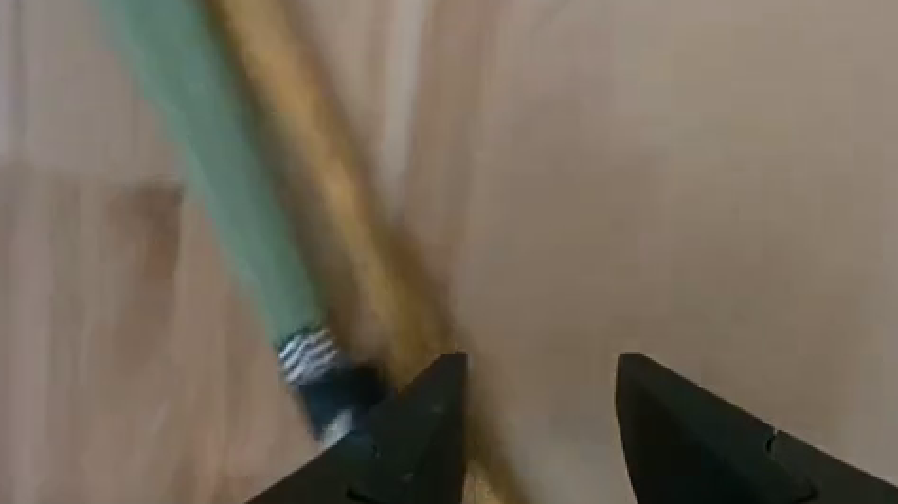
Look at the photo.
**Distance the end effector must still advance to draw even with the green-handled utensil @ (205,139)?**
roughly 2.2 cm

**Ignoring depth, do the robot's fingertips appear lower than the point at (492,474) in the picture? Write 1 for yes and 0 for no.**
0

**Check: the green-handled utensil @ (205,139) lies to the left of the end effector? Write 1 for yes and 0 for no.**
1

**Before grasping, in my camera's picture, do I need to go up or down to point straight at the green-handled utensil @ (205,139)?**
up

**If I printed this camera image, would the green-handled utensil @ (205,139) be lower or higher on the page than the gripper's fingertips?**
higher

